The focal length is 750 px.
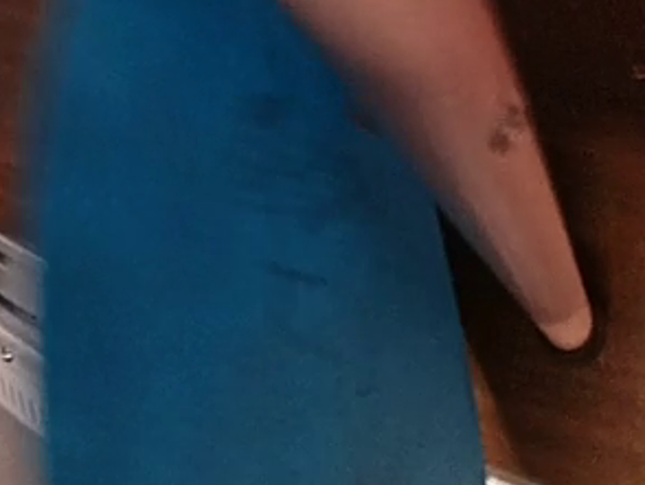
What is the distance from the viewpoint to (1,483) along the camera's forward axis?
1.666 feet

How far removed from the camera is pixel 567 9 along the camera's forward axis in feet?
0.595

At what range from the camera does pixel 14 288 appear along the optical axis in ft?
1.313

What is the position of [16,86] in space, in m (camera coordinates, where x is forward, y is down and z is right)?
(0.346, -0.075, -0.154)

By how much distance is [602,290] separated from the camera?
0.654 feet

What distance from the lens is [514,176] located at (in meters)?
0.074

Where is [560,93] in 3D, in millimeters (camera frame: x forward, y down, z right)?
(190, -39, 64)

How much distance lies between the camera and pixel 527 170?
0.077m

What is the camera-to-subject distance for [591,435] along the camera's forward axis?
21.4 centimetres

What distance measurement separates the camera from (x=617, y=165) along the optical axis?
0.186 meters

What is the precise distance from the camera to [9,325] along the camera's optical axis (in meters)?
0.415

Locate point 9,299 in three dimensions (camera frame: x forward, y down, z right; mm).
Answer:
(407, 36, -181)
